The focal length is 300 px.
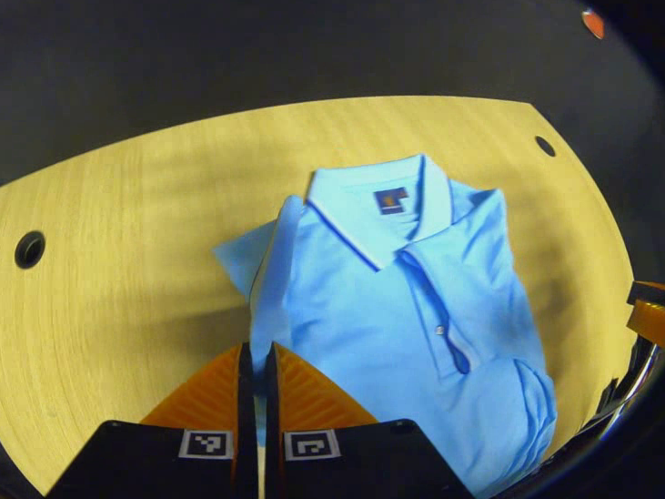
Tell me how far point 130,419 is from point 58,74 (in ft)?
1.37

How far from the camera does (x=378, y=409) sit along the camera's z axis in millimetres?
212

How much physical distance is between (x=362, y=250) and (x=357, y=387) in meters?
0.14

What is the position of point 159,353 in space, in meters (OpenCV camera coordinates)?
(-0.145, 0.109, 0.208)

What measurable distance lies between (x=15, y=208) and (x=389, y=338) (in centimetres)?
50.4

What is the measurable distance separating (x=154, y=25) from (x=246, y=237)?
27.4cm

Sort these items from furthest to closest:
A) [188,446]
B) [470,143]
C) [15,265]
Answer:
[470,143] → [15,265] → [188,446]

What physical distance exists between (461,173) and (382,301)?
22.5cm

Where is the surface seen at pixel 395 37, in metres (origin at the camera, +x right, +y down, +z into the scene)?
(0.110, -0.312, 0.288)

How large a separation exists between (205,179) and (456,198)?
288 millimetres

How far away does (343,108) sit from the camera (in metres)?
0.36

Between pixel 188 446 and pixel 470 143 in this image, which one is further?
pixel 470 143

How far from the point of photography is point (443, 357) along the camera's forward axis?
0.24 meters

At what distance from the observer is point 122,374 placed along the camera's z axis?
191mm

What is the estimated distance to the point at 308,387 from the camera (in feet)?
0.32

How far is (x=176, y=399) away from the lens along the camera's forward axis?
7.5 cm

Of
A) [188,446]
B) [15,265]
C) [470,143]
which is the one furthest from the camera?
[470,143]

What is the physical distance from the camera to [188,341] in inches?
8.59

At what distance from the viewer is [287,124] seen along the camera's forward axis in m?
0.33

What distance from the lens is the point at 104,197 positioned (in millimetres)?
252

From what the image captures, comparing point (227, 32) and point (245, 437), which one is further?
point (227, 32)

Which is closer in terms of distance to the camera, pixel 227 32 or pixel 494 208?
pixel 227 32

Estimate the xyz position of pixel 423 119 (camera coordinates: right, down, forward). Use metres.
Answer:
(0.147, -0.211, 0.381)
